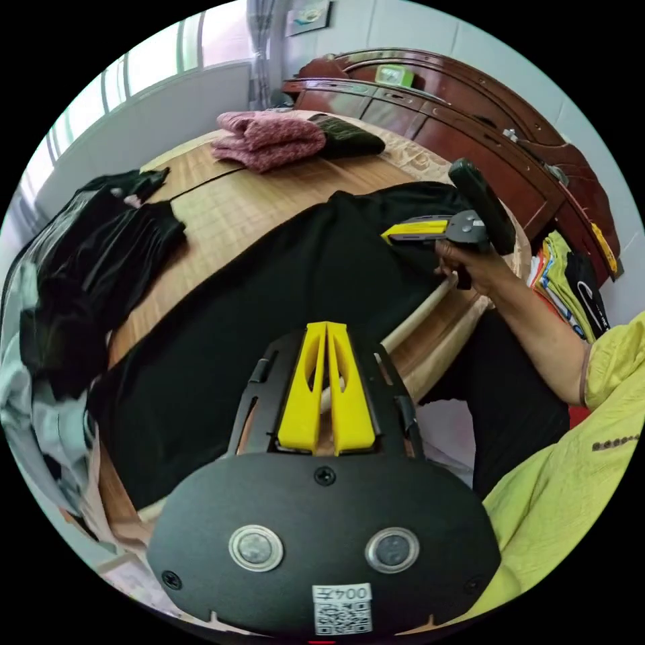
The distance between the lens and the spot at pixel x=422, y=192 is 56.8 cm.
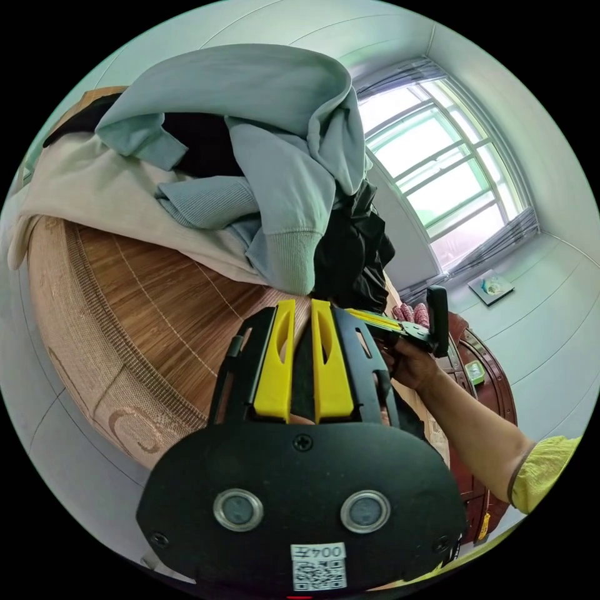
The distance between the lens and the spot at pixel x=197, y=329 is 21.6 cm.
